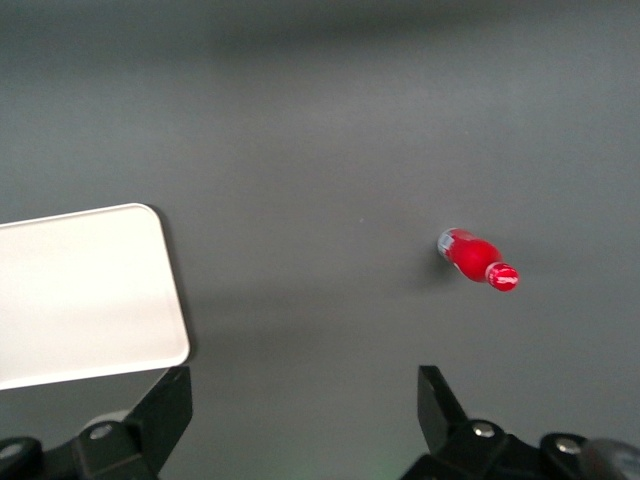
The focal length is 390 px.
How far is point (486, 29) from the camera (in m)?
0.53
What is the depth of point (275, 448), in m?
0.65
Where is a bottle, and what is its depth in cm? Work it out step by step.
Pixel: (472, 254)
Edge pixels: (467, 276), (490, 243)
Apparent span = sqrt((490 - 467)^2 + (276 - 243)^2) = 40 px
Physical span ≈ 5.0 cm
Depth = focal length * physical span / apparent span = 390 * 5.0 / 40 = 48.8 cm
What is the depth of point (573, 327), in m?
0.60
